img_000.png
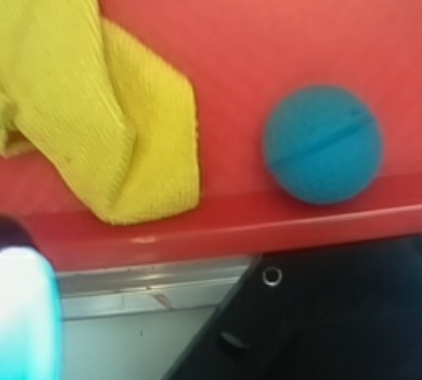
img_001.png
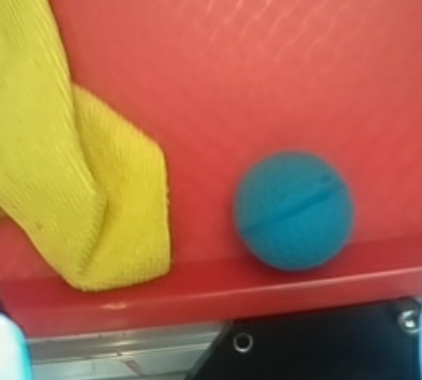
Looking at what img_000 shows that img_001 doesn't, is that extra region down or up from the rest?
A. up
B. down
B.
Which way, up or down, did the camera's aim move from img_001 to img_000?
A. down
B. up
A.
